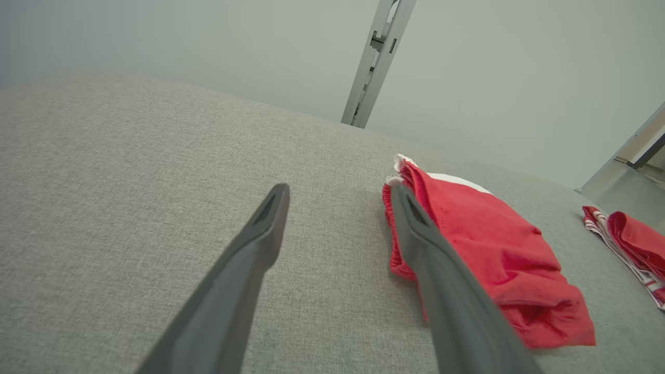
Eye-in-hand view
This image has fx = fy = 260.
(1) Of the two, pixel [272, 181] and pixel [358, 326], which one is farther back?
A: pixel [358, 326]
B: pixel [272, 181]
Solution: B
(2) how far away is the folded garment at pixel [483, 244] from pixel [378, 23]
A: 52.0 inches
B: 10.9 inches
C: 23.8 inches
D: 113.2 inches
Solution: C
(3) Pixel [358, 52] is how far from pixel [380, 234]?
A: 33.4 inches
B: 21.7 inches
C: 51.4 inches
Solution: B
